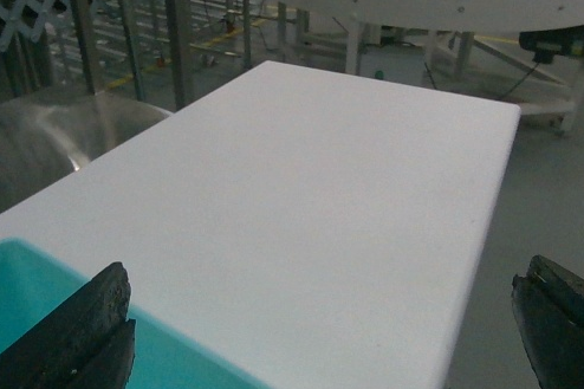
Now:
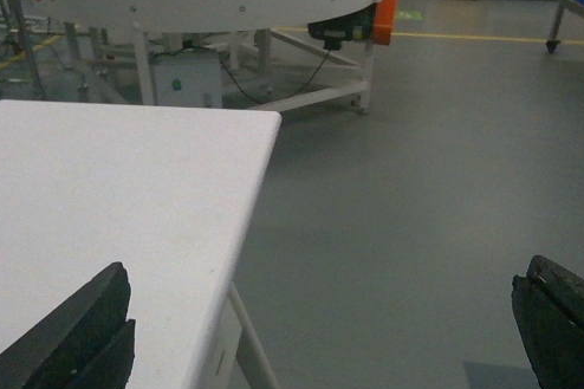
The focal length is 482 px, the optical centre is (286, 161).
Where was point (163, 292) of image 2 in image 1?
[430, 230]
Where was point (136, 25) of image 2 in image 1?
[354, 15]
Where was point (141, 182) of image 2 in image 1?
[396, 143]
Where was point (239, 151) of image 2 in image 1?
[484, 133]
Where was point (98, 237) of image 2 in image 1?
[366, 177]
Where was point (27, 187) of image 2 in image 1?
[300, 130]
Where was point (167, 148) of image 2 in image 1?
[414, 119]
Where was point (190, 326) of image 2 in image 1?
[460, 261]
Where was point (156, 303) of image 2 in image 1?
[426, 237]
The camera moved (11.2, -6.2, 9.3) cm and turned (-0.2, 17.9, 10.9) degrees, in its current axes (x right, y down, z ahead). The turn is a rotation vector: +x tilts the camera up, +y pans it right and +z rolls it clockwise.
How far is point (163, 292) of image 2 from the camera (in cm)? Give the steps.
In image 1: (430, 230)
Lens distortion: small
Corrected for the turn = (430, 230) rotated by (0.2, -17.9, -10.9) degrees = (286, 212)
Disparity in x = 286 - 163 = 123 px
Pixels from centre = 286 - 286 = 0 px
Depth = (focal length × move right - pixels from centre × move ahead) / disparity = (482 × 11.2 - 0 × 9.3) / 123 = (5398.4 - 0) / 123 = 5398.4 / 123 = 43.9 cm
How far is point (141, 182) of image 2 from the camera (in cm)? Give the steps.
In image 1: (396, 143)
Lens distortion: small
Corrected for the turn = (396, 143) rotated by (0.2, -17.9, -10.9) degrees = (239, 136)
Disparity in x = 239 - 141 = 98 px
Pixels from centre = 239 - 286 = -47 px
Depth = (focal length × move right - pixels from centre × move ahead) / disparity = (482 × 11.2 - (-47) × 9.3) / 98 = (5398.4 - (-437.1)) / 98 = 5835.5 / 98 = 59.5 cm
